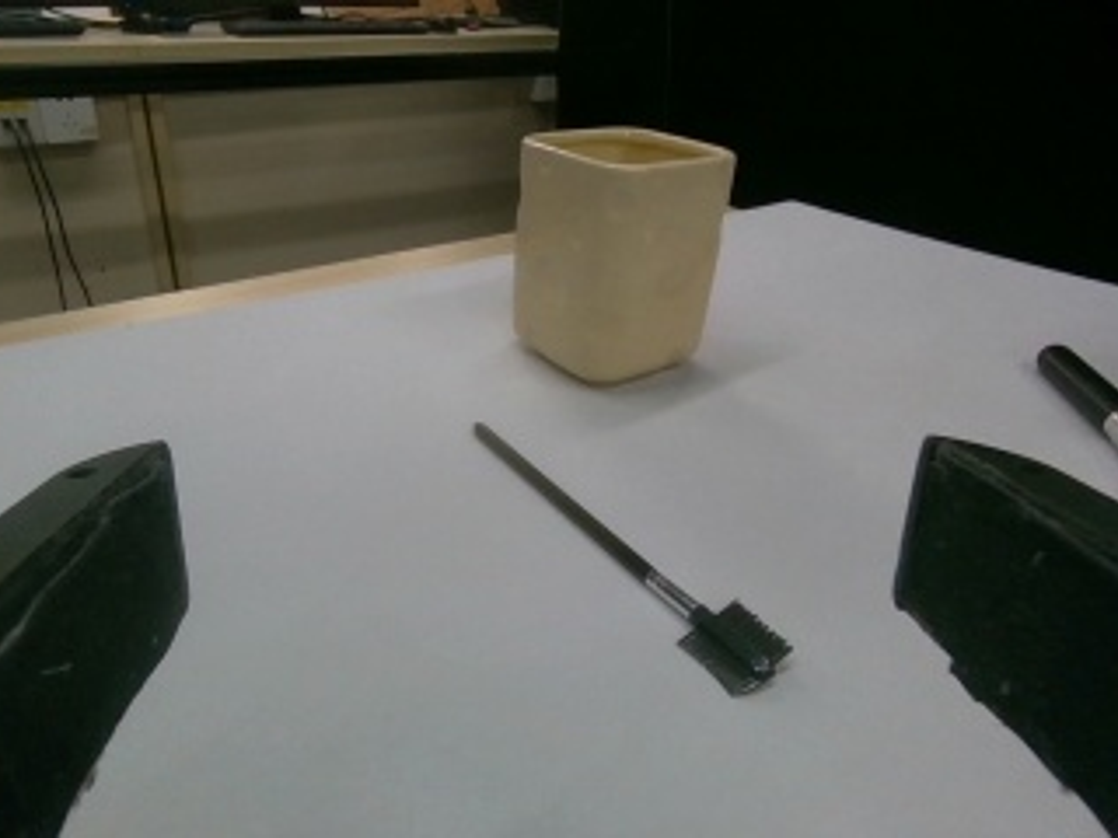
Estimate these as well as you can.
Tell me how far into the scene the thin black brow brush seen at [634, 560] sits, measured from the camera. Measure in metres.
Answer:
0.263 m
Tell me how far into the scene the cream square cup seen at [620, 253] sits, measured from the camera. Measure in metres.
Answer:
0.338 m
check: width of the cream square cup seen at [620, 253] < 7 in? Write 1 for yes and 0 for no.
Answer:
1
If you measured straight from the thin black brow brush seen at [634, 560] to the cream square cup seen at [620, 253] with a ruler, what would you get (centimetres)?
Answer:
14.5 cm
